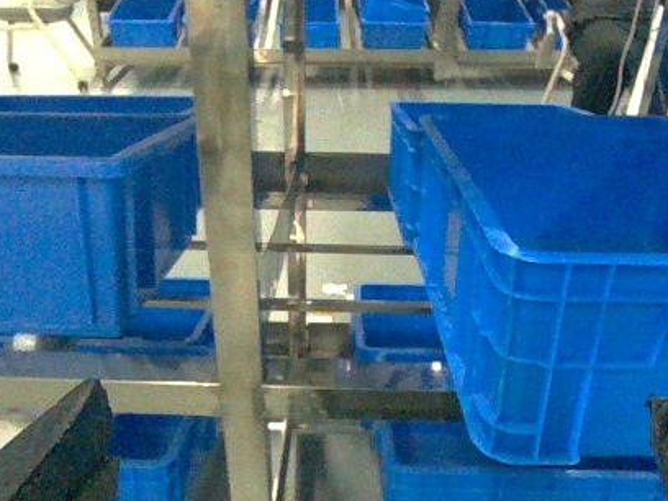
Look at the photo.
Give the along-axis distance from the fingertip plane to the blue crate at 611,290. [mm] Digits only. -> 257
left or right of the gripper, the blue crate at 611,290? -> right
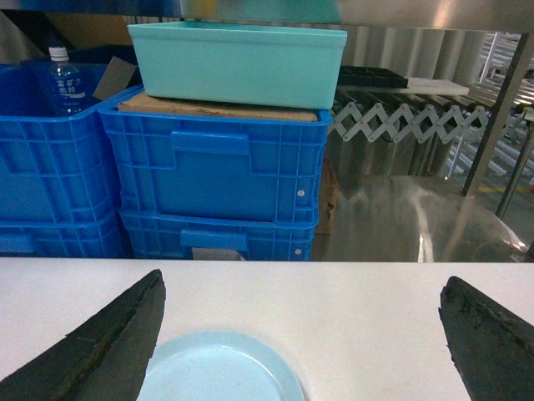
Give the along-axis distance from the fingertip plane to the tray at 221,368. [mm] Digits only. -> 141
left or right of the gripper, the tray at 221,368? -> left
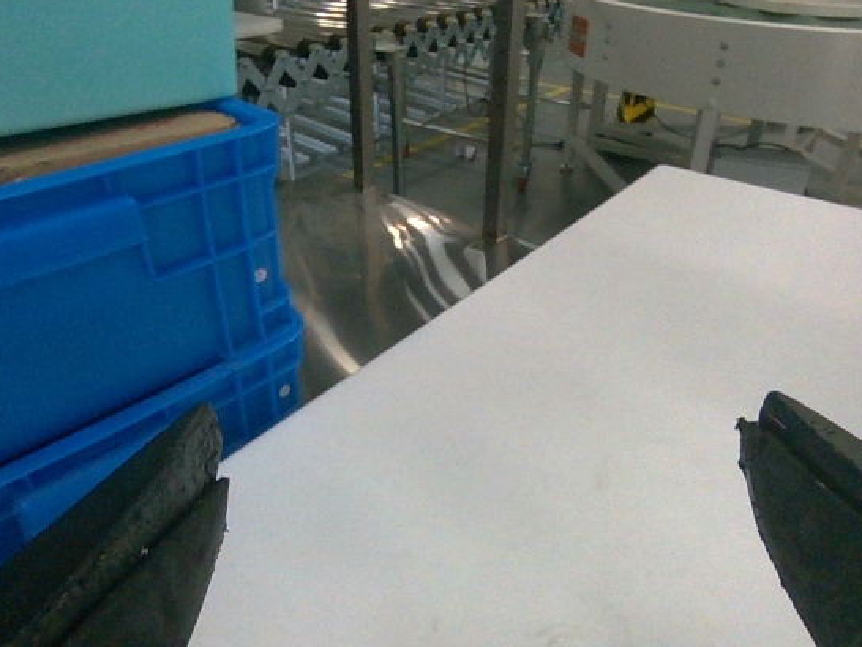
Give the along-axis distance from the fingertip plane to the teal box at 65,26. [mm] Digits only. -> 324
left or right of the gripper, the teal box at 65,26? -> left
